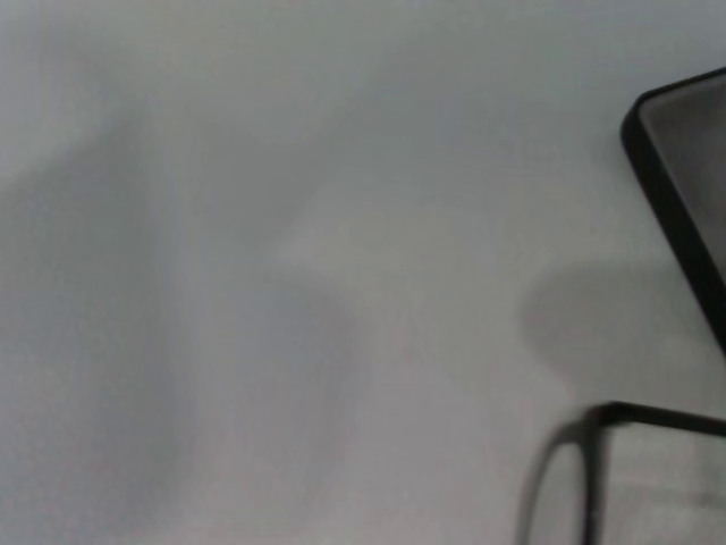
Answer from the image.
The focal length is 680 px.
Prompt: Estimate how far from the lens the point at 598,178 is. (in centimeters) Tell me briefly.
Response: The point at 598,178 is at a depth of 23.2 cm.

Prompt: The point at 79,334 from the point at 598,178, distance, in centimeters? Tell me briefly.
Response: The distance separating the point at 79,334 and the point at 598,178 is roughly 17.6 cm.

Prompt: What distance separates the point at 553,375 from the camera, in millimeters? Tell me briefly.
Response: The point at 553,375 has a depth from the camera of 219 mm.

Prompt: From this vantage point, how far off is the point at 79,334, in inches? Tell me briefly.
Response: The point at 79,334 appears at a camera distance of 8.6 in.

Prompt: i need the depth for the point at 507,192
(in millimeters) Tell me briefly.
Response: Along the camera's viewing axis, the point at 507,192 is 229 mm out.

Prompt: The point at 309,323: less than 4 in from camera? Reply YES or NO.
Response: NO

